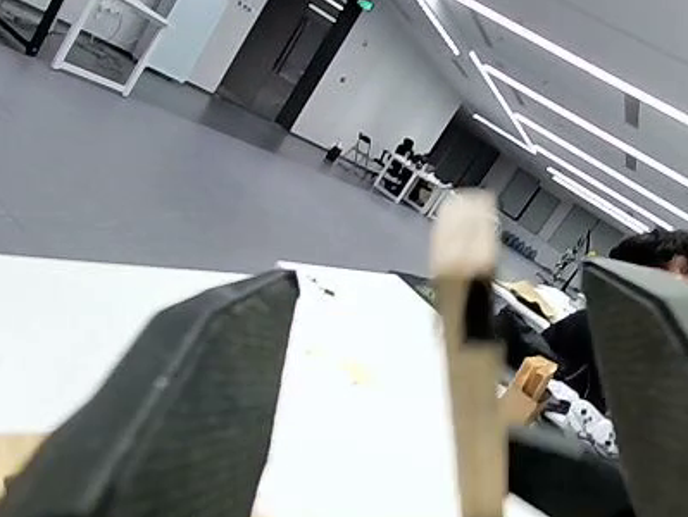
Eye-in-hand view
Input: Depth of the spot at [304, 383] from the viewer, in centimeters?
Output: 60.0 centimeters
Input: Depth of the spot at [106, 411] from the viewer, in centimeters?
Output: 6.4 centimeters
Input: Depth of the spot at [669, 392] from the viewer, in centimeters?
Output: 6.1 centimeters
Input: Depth of the spot at [681, 416] from the viewer, in centimeters?
Output: 5.9 centimeters
Input: Depth of the spot at [116, 374] from the viewer, in centimeters?
Output: 6.9 centimeters
